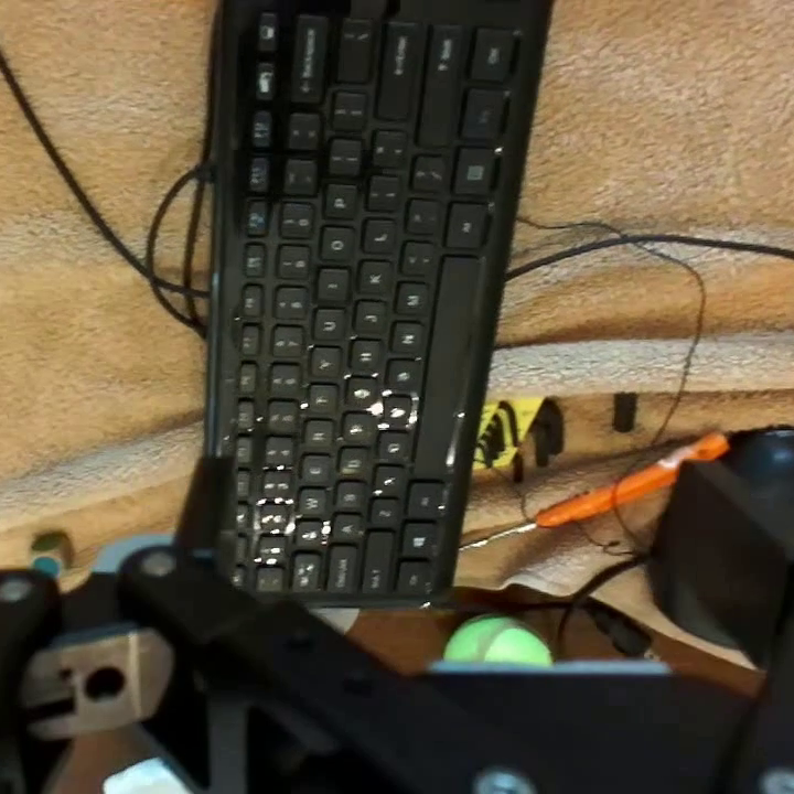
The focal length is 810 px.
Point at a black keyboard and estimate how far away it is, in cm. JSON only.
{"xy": [372, 122], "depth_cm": 34.9}
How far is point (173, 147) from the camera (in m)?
0.379
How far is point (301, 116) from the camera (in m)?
0.343
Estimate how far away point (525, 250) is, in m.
0.402
